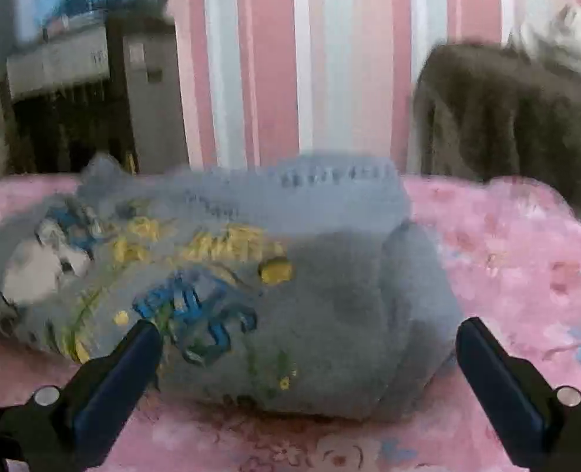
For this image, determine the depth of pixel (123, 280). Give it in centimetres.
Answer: 21.8
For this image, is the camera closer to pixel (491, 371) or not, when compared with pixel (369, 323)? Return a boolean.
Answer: True
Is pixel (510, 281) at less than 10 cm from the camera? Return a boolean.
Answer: False
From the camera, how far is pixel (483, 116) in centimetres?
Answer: 44.0
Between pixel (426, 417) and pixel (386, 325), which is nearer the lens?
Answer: pixel (426, 417)
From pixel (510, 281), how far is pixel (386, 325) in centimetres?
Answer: 14.7
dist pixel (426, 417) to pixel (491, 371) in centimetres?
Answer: 10.2
